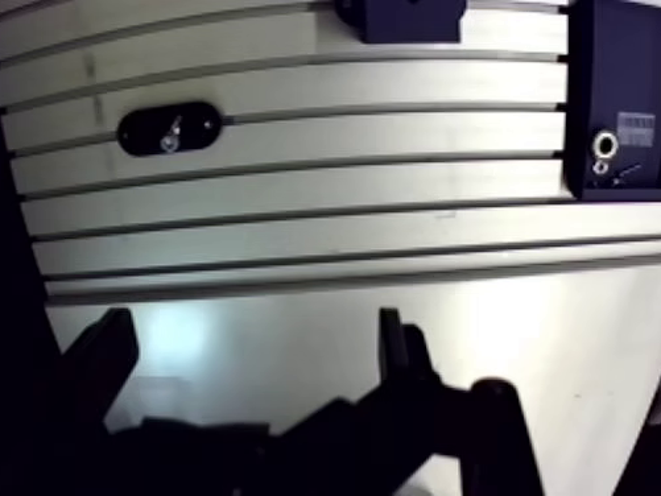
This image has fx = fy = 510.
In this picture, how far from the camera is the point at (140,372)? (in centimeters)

~56.8cm

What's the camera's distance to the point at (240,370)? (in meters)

~0.566m

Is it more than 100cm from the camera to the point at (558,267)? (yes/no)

no

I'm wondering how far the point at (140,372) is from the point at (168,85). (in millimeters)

~336mm

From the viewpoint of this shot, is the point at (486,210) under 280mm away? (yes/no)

no

